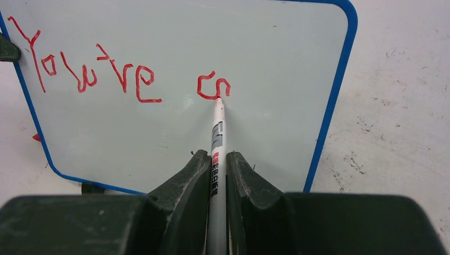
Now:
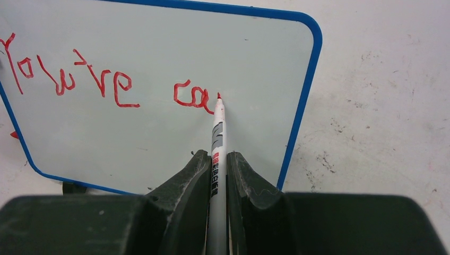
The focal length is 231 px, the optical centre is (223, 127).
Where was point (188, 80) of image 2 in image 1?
[213, 72]
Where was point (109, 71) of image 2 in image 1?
[131, 65]
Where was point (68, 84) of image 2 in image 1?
[90, 80]
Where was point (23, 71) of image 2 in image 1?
[46, 69]
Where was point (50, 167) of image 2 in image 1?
[69, 167]
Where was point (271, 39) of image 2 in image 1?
[302, 23]
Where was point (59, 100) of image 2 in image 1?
[81, 98]
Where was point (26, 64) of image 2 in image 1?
[49, 61]
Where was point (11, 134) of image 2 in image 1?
[33, 137]
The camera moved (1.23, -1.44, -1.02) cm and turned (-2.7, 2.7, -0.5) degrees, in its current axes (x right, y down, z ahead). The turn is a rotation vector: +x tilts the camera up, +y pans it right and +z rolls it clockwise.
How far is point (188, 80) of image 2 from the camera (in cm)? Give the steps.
Same point in image 1: (213, 72)
Lens distortion: small
With the camera's turn undone = (213, 72) rotated by (2.7, -2.7, 0.5) degrees = (202, 60)
Shift in y = 60 - 80 = -20 px
Pixels from centre = 60 - 127 = -67 px
Depth = (focal length * move down - pixels from centre * move ahead) / shift = (231 * (-1.44) - (-67) * (-1.02)) / (-20) = (-332.64 - 68.34) / (-20) = -400.98 / (-20) = 20.0 cm
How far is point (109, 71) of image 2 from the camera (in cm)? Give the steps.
Same point in image 1: (131, 65)
Lens distortion: small
With the camera's turn undone = (131, 65) rotated by (2.7, -2.7, 0.5) degrees = (117, 51)
Shift in y = 51 - 71 = -20 px
Pixels from centre = 51 - 127 = -76 px
Depth = (focal length * move down - pixels from centre * move ahead) / shift = (231 * (-1.44) - (-76) * (-1.02)) / (-20) = (-332.64 - 77.52) / (-20) = -410.16 / (-20) = 20.5 cm
